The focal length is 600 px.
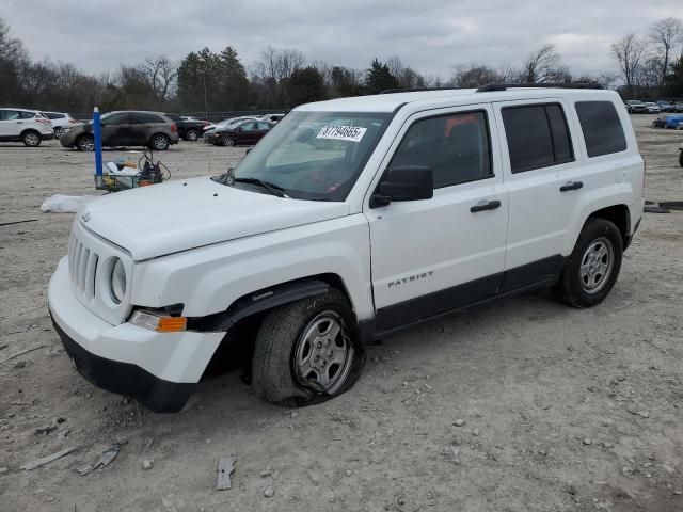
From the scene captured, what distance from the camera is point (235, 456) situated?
324 cm

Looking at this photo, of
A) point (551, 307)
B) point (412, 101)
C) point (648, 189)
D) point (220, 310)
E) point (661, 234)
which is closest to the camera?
point (220, 310)

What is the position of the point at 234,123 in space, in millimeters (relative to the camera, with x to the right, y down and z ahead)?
(-5527, -6846, 31094)

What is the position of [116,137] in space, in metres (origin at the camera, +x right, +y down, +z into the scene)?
(-9.10, -4.82, 24.45)

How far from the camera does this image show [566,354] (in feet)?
14.6

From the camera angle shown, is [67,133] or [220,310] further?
[67,133]

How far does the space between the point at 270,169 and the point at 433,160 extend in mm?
1149

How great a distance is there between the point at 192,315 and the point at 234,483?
2.84 ft

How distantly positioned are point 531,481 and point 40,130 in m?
28.7

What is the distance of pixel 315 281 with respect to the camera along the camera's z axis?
3.55 meters

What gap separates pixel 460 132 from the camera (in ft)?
13.9

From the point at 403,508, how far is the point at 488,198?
89.1 inches

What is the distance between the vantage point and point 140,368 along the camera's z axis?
3.04m

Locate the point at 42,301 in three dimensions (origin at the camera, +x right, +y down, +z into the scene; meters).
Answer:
(-2.75, 0.42, 5.55)

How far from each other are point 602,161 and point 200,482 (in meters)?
4.10

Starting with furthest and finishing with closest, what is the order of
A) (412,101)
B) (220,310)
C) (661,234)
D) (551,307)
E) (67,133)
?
(67,133) → (661,234) → (551,307) → (412,101) → (220,310)

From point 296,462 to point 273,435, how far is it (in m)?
0.28

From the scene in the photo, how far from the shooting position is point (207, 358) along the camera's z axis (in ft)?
10.3

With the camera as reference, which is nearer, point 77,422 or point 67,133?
point 77,422

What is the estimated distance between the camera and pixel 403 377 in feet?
13.5

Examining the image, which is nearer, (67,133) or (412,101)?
(412,101)

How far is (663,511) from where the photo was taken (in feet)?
9.20

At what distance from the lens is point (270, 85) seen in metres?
70.8
